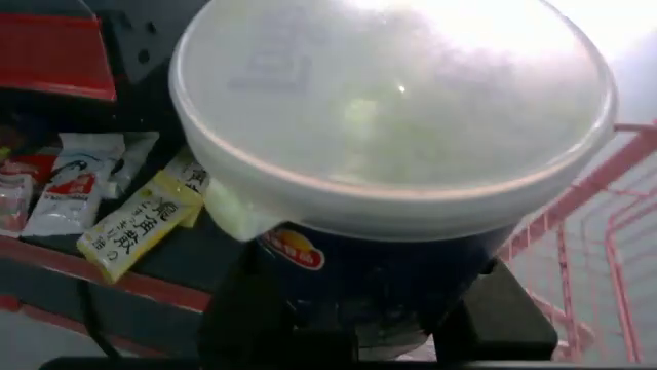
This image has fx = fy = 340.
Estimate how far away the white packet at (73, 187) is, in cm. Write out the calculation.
Actual span ≈ 21.1 cm
Edges: (56, 235), (94, 134)
Span in pixels = √((94 − 56)² + (235 − 134)²) = 108 px
Depth = focal length × actual span ÷ span in pixels = 340 × 21.1 ÷ 108 = 66.4 cm
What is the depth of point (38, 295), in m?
0.987
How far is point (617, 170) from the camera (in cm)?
42.8
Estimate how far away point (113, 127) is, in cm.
78.4
